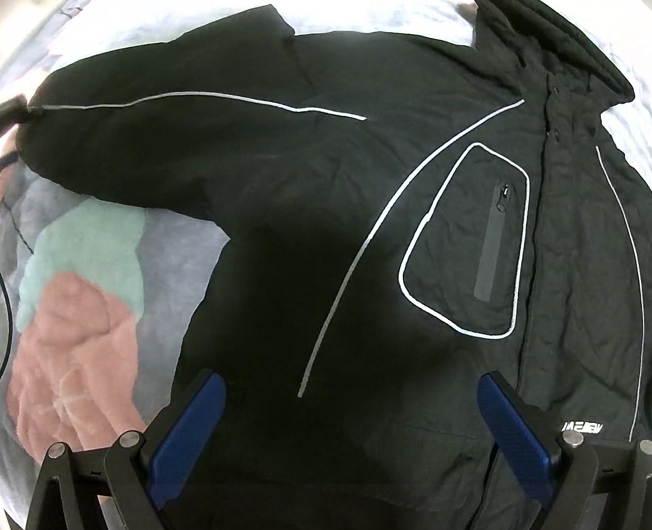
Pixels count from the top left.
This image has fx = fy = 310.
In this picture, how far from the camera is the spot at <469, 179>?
21.9 centimetres.
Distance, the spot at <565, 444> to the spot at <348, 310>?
14.7 centimetres.
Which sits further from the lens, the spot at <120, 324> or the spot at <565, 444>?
The spot at <120, 324>.
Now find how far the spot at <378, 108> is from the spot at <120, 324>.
26.1 centimetres.
